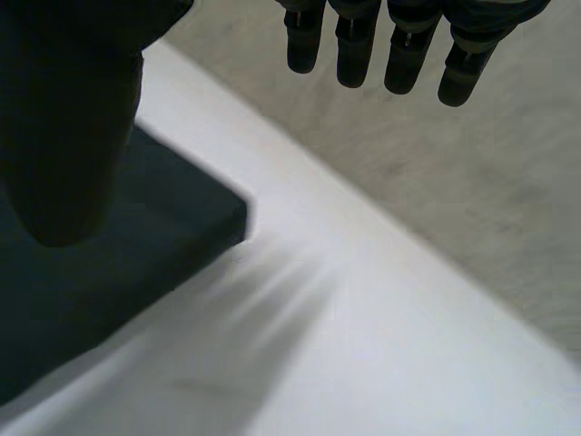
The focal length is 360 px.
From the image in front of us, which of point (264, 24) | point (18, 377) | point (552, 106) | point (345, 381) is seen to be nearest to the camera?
point (18, 377)

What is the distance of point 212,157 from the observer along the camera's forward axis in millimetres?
442

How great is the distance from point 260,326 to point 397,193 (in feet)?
1.459

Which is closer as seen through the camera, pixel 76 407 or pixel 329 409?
pixel 76 407

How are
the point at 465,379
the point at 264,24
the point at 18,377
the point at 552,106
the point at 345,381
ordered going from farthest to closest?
the point at 264,24 → the point at 552,106 → the point at 465,379 → the point at 345,381 → the point at 18,377

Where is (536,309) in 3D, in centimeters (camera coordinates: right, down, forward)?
(41.1, 15.5, 58.3)

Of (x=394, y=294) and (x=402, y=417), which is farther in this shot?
(x=394, y=294)

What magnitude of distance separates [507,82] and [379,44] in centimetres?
20.6

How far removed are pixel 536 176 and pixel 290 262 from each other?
17.07 inches

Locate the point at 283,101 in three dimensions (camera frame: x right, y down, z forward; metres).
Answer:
(-0.007, -0.218, 0.686)

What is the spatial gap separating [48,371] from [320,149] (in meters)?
0.573

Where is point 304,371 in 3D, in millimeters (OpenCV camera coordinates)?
(12, 112, 257)

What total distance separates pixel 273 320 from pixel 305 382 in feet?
0.172

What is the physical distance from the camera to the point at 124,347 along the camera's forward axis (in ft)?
0.665

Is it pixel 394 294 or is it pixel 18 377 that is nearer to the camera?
pixel 18 377

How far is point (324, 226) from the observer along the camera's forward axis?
461 mm

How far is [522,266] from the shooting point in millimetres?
578

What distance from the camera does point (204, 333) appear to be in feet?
0.778

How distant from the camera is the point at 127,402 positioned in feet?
0.594

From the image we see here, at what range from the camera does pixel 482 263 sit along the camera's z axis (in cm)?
60.3

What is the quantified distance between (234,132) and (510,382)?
1.600ft

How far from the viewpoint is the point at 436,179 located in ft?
1.977

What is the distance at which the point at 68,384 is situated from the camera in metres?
0.174
